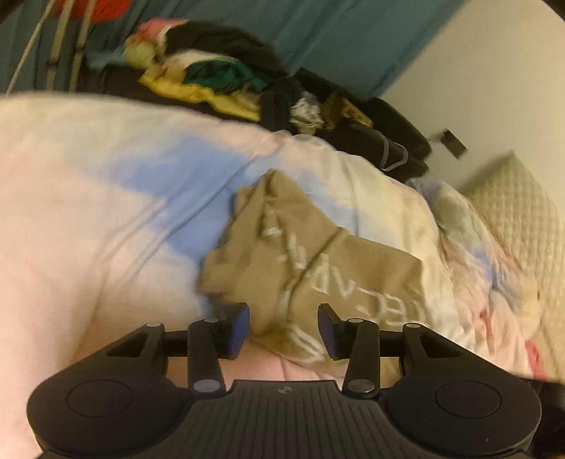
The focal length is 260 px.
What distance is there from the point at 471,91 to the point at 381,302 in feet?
4.980

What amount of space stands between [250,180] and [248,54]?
2.469 ft

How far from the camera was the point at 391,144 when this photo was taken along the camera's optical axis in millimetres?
1027

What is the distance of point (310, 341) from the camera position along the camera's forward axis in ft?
0.697

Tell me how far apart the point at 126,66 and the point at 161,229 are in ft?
3.049

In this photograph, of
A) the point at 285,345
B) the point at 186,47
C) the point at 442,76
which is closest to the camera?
the point at 285,345

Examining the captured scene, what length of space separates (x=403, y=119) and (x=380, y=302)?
57.30 inches

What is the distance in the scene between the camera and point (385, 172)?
107.8cm

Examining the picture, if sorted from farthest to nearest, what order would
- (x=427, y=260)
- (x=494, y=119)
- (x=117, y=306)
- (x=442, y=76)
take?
(x=442, y=76) > (x=494, y=119) > (x=427, y=260) > (x=117, y=306)

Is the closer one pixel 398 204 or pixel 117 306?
pixel 117 306

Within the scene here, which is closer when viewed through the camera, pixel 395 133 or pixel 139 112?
pixel 139 112

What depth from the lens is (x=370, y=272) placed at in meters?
0.305

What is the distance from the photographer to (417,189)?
0.863 m

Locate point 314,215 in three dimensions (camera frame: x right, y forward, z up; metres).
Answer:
(0.029, 0.290, 0.033)

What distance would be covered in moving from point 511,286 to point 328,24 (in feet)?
4.743

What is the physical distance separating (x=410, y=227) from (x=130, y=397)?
0.536 metres

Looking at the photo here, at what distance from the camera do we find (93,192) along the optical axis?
20.0cm

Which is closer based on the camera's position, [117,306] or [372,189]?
[117,306]

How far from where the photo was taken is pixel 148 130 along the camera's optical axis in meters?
0.280

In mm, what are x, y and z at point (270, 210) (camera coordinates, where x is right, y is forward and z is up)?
(-18, 270, 35)

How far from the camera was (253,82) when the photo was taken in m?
0.864

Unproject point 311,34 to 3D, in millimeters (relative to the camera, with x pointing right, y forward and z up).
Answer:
(128, 1072, 1127)

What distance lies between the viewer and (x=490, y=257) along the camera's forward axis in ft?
1.967
